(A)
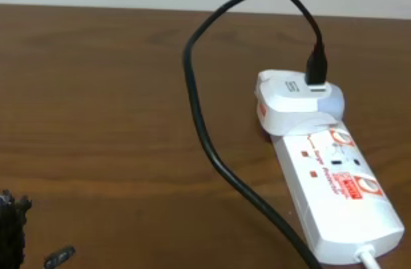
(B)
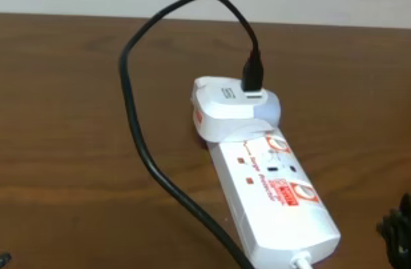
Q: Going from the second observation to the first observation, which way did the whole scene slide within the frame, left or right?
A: right
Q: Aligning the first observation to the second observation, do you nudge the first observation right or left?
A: left
